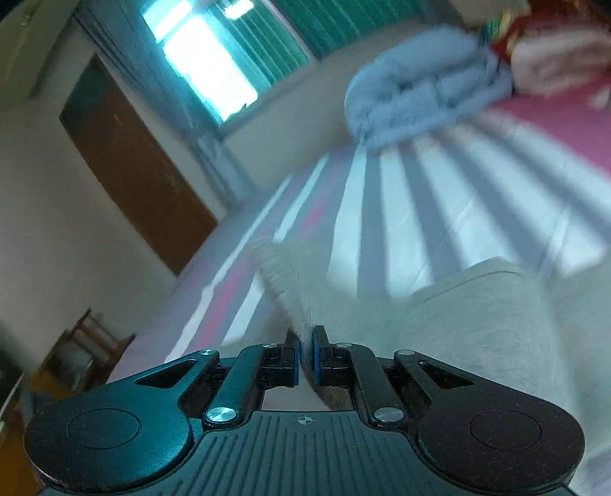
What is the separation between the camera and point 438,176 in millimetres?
467

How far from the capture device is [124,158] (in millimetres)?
1883

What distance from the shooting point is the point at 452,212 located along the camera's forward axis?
1.218 feet

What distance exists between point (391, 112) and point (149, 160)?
1.892 m

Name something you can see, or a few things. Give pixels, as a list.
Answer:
- pants (477,324)

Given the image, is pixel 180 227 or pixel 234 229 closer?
pixel 234 229

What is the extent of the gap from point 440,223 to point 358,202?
238mm

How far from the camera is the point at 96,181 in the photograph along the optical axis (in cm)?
208.7

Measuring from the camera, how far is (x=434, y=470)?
3.9 centimetres

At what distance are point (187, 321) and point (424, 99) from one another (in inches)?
33.44

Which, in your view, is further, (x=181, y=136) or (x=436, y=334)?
(x=181, y=136)

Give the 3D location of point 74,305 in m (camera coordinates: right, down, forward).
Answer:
(-1.860, 0.332, 1.728)

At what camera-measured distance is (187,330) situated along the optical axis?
2.003ft

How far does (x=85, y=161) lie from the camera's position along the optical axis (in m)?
1.967

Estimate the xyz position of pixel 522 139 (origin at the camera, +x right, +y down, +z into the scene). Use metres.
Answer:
(0.411, -0.235, 0.382)

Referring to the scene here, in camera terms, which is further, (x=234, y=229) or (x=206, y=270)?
(x=234, y=229)

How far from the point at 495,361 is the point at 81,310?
2550mm

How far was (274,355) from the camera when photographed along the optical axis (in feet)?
0.320
